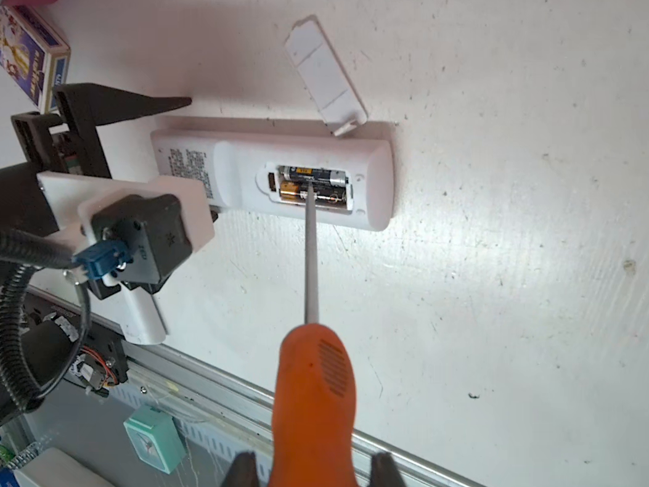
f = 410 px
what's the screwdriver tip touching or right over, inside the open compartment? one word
Batteries
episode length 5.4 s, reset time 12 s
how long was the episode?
The episode was 5.4 s long.
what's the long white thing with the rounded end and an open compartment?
It's a remote control lying face down.
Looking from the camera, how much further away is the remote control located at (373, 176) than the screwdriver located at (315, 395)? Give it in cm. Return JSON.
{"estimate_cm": 13.4}
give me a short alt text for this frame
Orange-handled tool at an open battery compartment
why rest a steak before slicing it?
So it keeps its juices
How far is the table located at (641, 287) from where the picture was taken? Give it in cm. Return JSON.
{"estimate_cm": 20.6}
